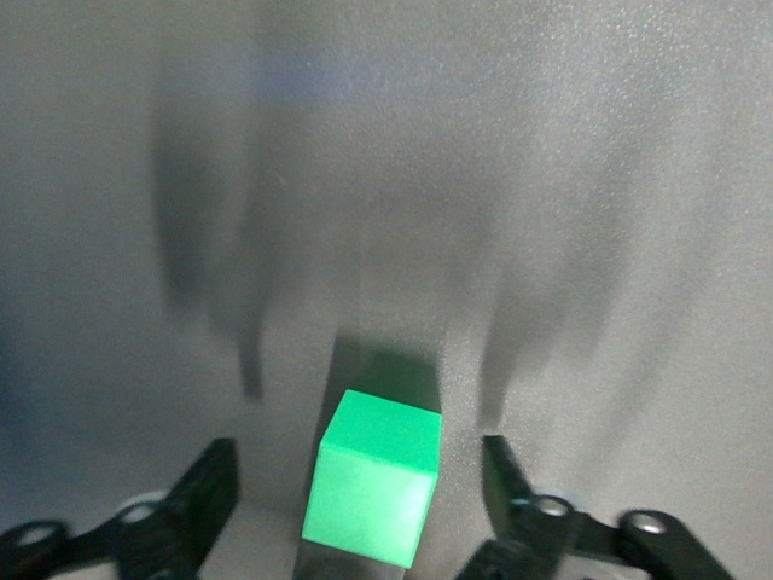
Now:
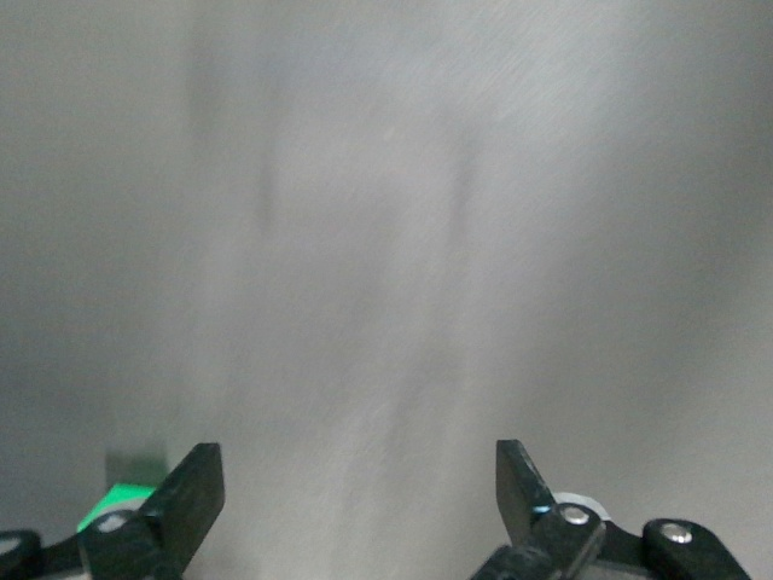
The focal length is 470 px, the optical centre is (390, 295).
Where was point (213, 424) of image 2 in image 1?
[538, 298]
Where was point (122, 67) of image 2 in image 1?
out of view
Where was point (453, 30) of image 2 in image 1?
out of view
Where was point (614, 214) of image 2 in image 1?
out of view
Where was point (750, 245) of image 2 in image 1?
out of view
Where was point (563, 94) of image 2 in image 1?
out of view
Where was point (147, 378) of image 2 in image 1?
[433, 199]
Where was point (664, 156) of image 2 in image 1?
out of view
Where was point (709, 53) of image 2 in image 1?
out of view
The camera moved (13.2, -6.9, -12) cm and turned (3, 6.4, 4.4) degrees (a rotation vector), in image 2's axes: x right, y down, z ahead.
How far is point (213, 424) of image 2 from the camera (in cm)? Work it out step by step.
In image 1: (538, 298)
Lens distortion: small
Corrected for the turn = (538, 298) rotated by (-3, -6.4, -4.4) degrees = (483, 313)
Disparity in x = 483 - 213 = 270 px
Pixels from centre = 483 - 390 = 93 px
Depth = (focal length * move right - pixels from centre * move ahead) / disparity = (470 * 13.2 - 93 * (-12)) / 270 = (6204 - (-1116)) / 270 = 7320 / 270 = 27.1 cm
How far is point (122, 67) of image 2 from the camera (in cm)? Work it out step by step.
In image 1: out of view, so can't triangulate
Depth by eye: about 22.4 cm
